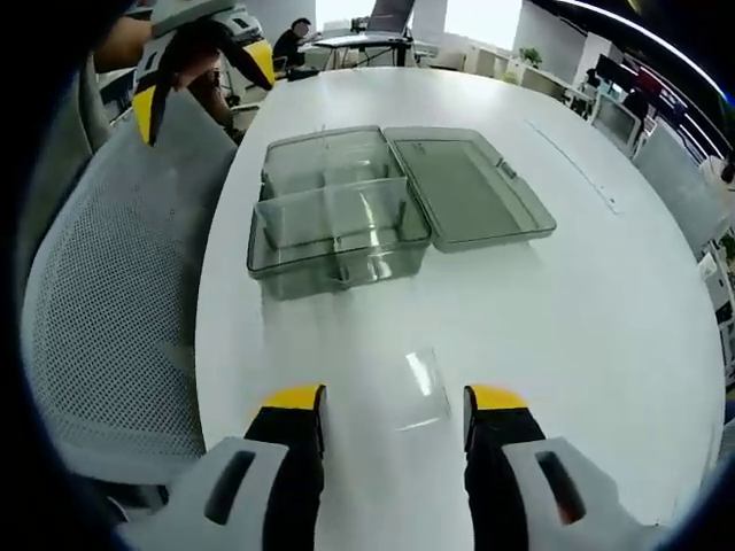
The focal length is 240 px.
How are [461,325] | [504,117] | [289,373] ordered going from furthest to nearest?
1. [504,117]
2. [461,325]
3. [289,373]

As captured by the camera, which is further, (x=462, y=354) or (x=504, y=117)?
(x=504, y=117)

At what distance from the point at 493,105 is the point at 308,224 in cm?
54.7

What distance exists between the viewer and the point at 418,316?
16.8 cm

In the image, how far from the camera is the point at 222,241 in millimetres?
196

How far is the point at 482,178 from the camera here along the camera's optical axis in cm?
22.6

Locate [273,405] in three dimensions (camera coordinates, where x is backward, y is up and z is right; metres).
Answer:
(-0.079, -0.050, -0.044)

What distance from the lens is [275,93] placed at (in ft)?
1.43

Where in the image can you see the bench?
(597, 310)

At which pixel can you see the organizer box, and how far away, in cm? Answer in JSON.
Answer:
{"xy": [339, 224], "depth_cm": 18.7}

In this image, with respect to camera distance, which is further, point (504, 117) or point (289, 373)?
point (504, 117)

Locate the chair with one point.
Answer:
[110,287]

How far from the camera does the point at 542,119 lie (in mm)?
432

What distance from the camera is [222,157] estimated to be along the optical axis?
0.883 feet

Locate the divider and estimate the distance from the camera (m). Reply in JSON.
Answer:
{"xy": [419, 387], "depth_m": 0.143}

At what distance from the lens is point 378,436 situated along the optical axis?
0.13 meters

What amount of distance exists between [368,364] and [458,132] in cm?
26.4

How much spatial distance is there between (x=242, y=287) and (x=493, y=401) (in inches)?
7.45

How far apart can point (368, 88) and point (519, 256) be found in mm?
488

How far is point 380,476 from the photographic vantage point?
0.370 feet

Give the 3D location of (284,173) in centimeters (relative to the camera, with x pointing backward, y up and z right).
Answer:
(-18.5, 9.2, -8.8)
